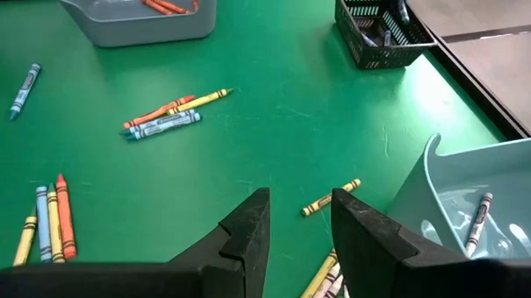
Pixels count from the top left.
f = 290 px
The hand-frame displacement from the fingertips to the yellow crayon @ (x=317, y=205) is 3.0 cm right, 10.3 cm down and 17.5 cm forward.
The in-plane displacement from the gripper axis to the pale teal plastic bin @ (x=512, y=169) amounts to 27.3 cm right and 8.1 cm down.
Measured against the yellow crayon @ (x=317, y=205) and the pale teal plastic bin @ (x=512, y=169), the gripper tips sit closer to the yellow crayon.
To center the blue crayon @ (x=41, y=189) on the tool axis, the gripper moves 25.0 cm left and 7.6 cm down.
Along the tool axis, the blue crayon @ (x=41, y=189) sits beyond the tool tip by 15.9 cm.
